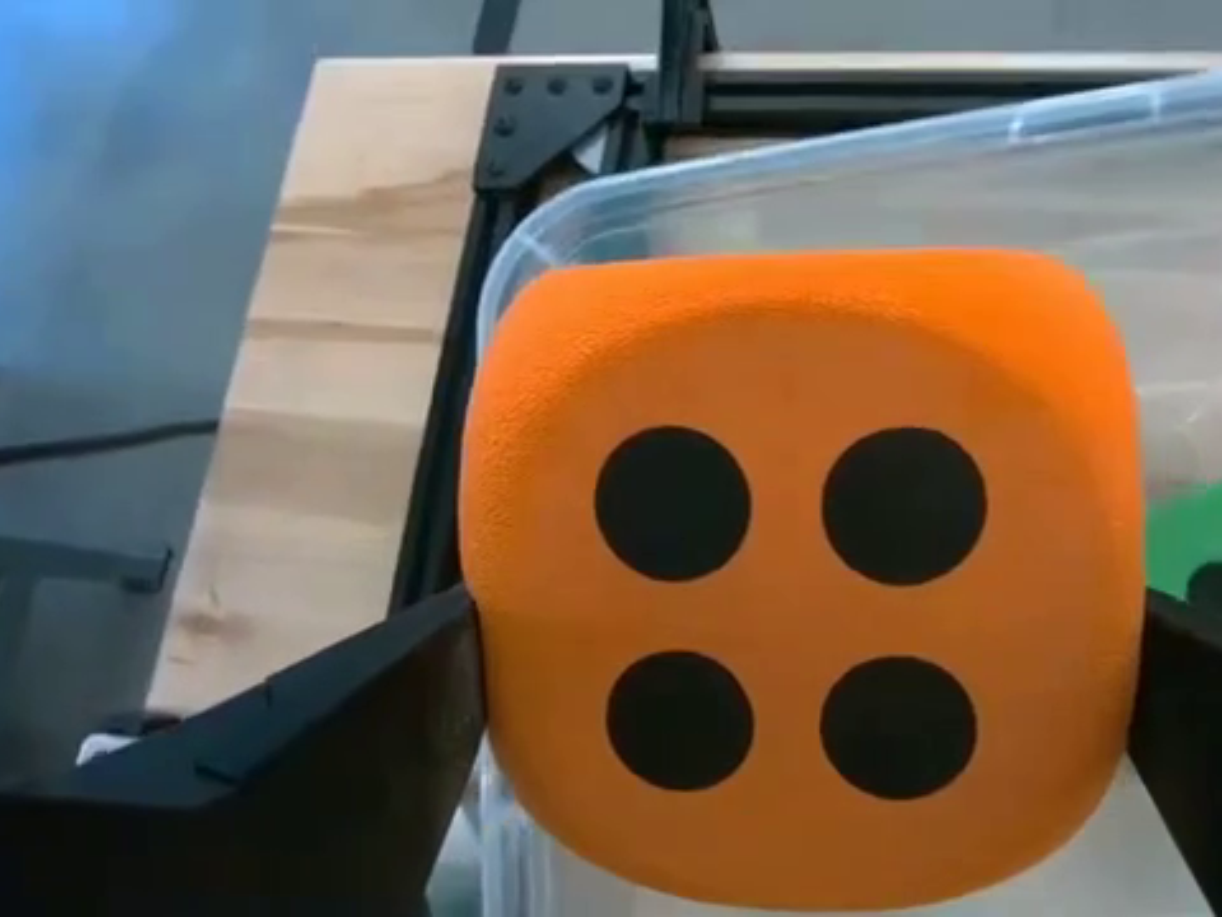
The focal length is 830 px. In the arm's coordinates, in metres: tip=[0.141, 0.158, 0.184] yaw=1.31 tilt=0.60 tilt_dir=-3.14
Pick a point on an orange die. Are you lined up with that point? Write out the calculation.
Orange die: at (800, 574)
Spot straight below the gripper: (801, 609)
Gap right in the image ≈ 0.002 m
Gap up in the image ≈ 0.003 m
Image right, in the arm's axes = (cos(yaw), sin(yaw)) = (cos(1.31), sin(1.31)) = (0.258, 0.966)
Image up, in the arm's axes = (-sin(yaw), cos(yaw)) = (-0.966, 0.258)
Move = gap right × image right + gap up × image up = 0.002 × (0.258, 0.966) + 0.003 × (-0.966, 0.258) = (-0.002, 0.003) m
Target = tip + move = (0.141, 0.158) + (-0.002, 0.003) = (0.139, 0.161) m
Length of the move = √((-0.002)² + 0.003²) = 0.004 m
Lined up (within 0.02 m)? 0.004 < 0.02, so yes
